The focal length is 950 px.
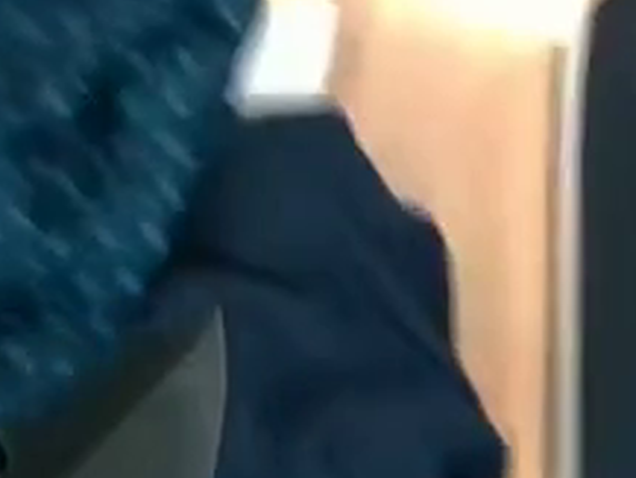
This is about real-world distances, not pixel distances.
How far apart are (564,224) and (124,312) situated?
0.22 metres

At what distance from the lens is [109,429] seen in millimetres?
77

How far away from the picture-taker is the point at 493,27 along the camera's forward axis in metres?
0.46

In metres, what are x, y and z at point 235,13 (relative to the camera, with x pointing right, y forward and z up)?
(-0.028, 0.335, 0.079)

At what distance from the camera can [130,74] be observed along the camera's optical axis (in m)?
0.31

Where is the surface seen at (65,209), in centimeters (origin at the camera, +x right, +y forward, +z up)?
(-7.3, 28.6, 0.9)

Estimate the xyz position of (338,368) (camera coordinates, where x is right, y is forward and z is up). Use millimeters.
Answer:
(7, 302, -40)

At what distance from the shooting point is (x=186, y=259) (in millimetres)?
296

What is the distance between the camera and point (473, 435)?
31.7 cm

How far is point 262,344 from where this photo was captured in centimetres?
29.0

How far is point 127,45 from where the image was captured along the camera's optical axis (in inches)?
12.28

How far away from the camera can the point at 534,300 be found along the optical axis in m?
0.41

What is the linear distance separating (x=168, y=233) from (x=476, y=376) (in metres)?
0.15

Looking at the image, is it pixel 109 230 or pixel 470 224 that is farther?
pixel 470 224

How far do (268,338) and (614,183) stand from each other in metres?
0.17

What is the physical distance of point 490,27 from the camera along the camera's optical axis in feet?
1.49

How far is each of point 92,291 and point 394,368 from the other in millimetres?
98

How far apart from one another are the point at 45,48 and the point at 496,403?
21.8 cm

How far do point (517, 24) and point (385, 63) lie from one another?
0.08 metres
